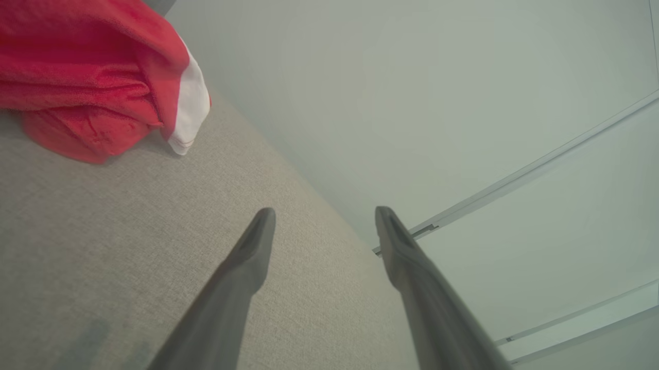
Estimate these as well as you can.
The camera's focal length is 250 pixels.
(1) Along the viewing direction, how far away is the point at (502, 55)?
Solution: 624 millimetres
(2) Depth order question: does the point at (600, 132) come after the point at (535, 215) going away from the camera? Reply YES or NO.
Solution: NO
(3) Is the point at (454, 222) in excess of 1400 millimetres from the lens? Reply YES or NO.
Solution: NO
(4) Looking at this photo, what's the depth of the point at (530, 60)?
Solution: 628 millimetres
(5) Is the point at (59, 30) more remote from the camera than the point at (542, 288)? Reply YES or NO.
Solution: NO
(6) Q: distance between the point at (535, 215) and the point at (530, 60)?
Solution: 531 millimetres
